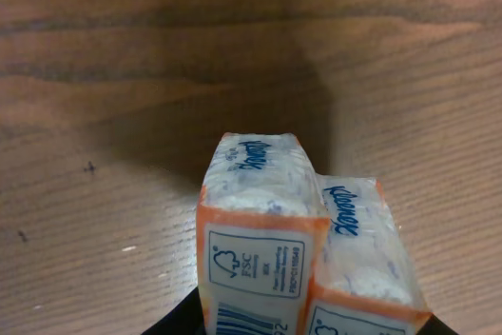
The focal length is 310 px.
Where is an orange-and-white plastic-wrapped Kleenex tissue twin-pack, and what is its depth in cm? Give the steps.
Position in the image: (262, 220)
Opposite edges: (197, 234), (326, 234)
Apparent span = 326 − 197 = 129 px
Real span ≈ 2.5 cm
Distance = focal length × real span / apparent span = 310 × 2.5 / 129 = 6.0 cm
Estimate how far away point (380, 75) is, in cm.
12.2
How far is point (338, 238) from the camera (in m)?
0.068
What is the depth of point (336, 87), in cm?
12.0
